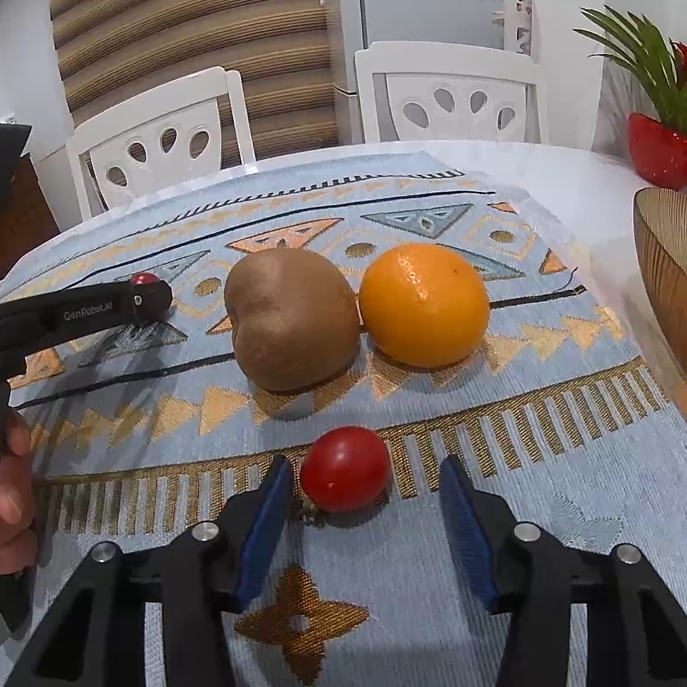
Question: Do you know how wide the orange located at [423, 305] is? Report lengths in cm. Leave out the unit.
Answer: 5

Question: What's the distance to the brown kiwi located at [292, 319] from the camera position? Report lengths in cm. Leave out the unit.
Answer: 13

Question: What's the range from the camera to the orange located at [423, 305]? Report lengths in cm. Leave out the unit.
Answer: 13

